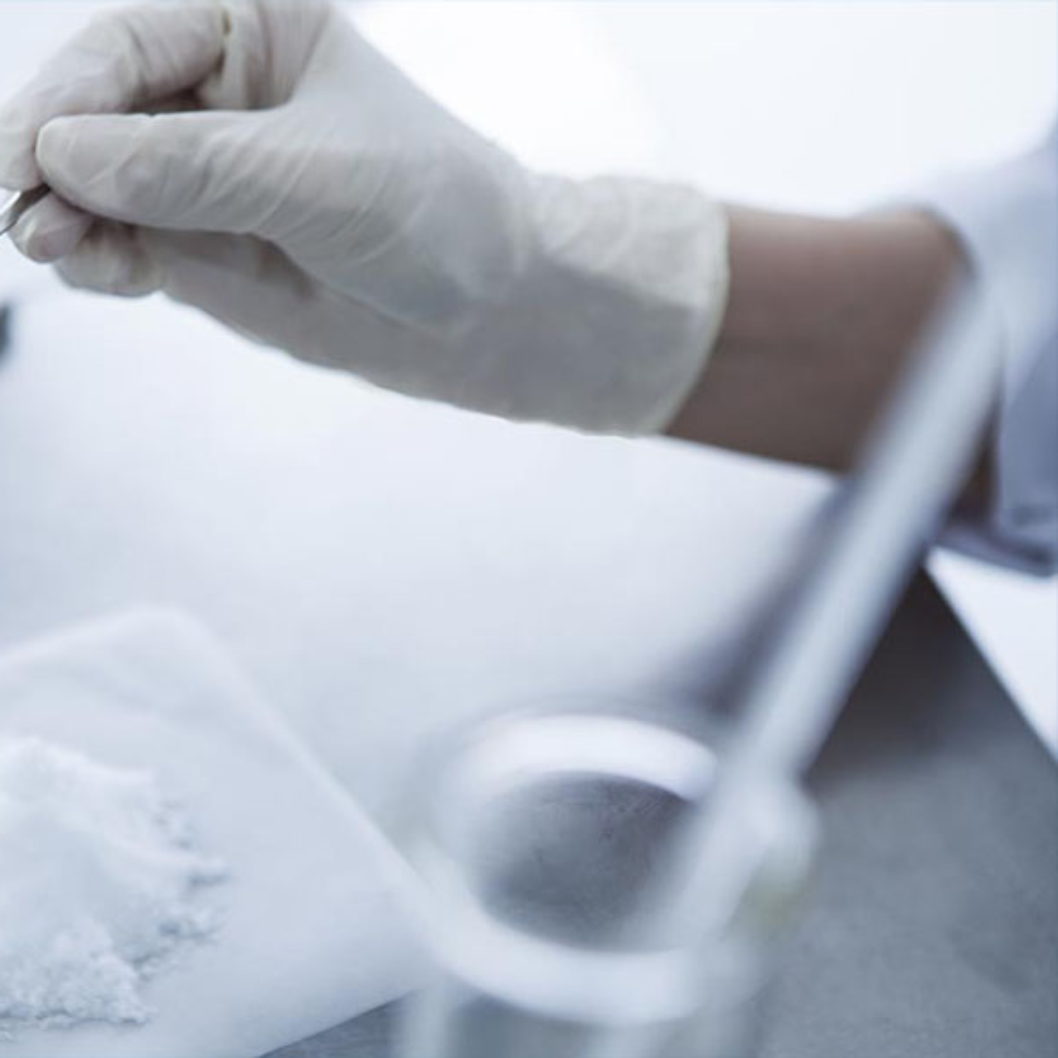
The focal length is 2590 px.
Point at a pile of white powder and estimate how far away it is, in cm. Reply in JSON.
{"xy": [23, 885], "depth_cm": 55.5}
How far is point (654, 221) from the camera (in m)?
0.727
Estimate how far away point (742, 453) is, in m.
0.764
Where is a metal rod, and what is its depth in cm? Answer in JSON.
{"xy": [838, 604], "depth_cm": 36.4}
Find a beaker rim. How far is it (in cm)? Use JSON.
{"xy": [576, 959], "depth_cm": 41.1}
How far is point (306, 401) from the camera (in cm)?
79.3
